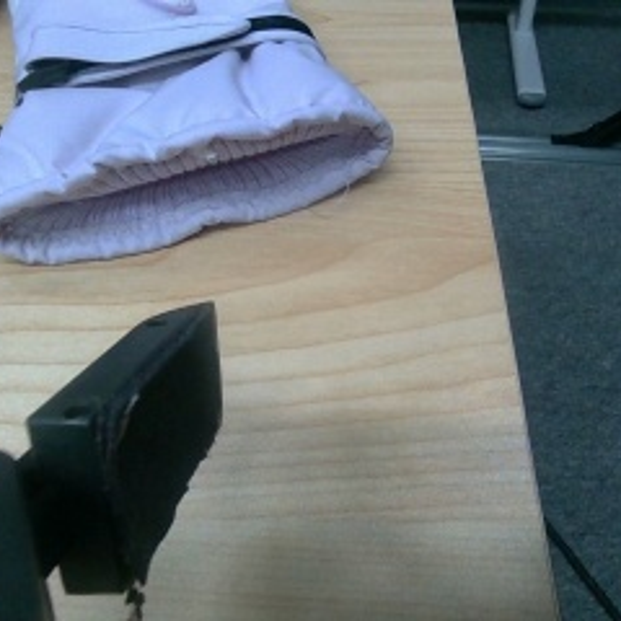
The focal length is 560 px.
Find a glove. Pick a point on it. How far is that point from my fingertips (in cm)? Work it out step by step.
Where the fingertips would meet: at (429, 342), depth ≈ 11.2 cm
Glove: at (190, 125), depth ≈ 15.3 cm
Ahead = object depth − fingertip depth = 15.3 − 11.2 = 4.1 cm
Right of the fingertips ≈ -6.2 cm
Down from the fingertips ≈ -5.7 cm
Straight-line distance = √(ahead² + right² + down²) = √(4.1² + (-6.2)² + (-5.7)²) = 9.4 cm
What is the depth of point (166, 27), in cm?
18.5
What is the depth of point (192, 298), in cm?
15.5
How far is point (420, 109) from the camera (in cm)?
22.1
